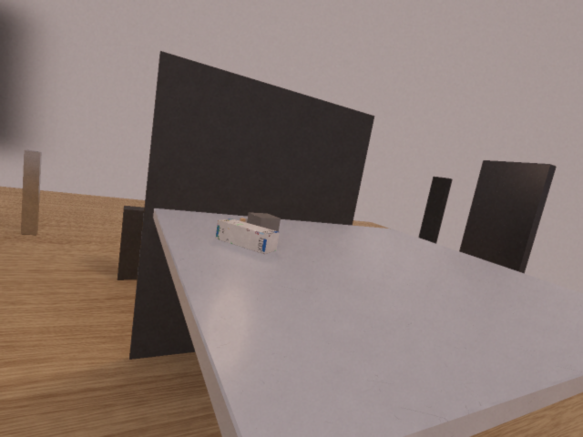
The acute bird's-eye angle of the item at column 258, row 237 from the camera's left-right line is 27 deg.
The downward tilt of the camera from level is 9 deg.
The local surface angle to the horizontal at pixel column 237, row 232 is 90 deg.
